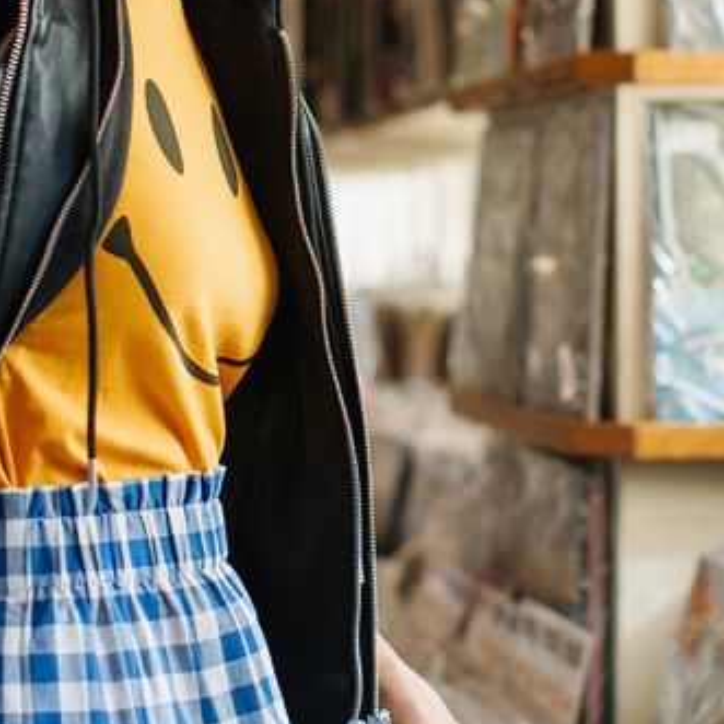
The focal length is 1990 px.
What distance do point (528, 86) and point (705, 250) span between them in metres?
0.31

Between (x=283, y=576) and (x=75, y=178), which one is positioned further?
(x=283, y=576)

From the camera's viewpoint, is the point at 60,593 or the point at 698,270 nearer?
the point at 60,593

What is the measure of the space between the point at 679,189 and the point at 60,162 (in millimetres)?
1085

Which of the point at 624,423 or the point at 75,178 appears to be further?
the point at 624,423

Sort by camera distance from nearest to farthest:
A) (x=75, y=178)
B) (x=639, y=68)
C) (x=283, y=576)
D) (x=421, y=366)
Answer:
1. (x=75, y=178)
2. (x=283, y=576)
3. (x=639, y=68)
4. (x=421, y=366)

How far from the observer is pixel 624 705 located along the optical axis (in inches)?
81.0

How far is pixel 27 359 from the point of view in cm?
113

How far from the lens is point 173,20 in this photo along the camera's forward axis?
1.26 m

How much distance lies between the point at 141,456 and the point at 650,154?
103 centimetres

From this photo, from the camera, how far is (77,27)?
112 centimetres

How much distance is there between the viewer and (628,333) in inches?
81.1

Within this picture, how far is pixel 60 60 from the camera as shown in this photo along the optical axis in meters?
1.11

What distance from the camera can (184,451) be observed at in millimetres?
1191

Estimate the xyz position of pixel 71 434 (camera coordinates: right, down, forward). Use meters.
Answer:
(-0.17, 0.04, 1.13)

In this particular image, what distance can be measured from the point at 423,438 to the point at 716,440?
3.84ft

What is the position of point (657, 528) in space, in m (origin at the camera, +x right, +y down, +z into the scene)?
(0.31, 0.17, 2.09)

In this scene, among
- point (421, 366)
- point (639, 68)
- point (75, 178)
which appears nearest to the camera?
point (75, 178)

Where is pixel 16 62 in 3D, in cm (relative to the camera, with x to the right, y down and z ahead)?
(-19, -16, 108)

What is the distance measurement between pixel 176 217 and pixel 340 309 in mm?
157

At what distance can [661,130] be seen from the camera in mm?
2060

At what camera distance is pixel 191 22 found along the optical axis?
4.25ft

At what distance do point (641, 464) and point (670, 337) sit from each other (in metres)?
0.14
